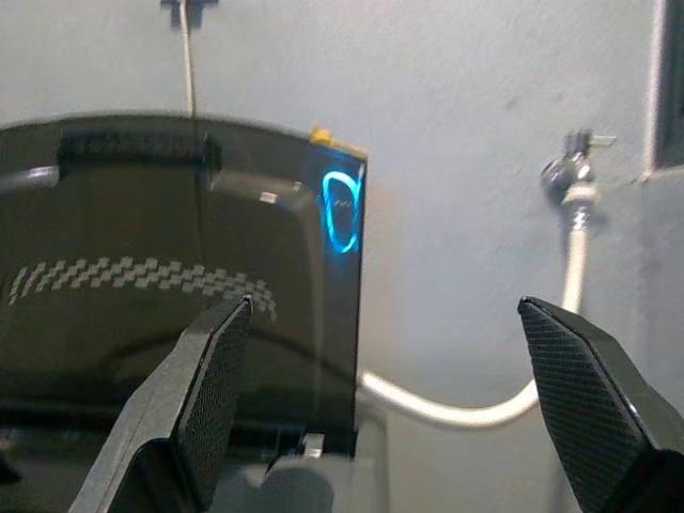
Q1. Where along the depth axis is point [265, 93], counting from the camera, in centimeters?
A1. 54.5

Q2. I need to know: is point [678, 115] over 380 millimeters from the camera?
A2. yes

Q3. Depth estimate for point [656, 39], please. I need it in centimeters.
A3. 50.4

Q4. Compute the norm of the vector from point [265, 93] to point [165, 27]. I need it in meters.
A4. 0.157

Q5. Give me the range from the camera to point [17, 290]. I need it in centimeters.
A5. 40.5

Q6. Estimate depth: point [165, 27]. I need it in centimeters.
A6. 55.0

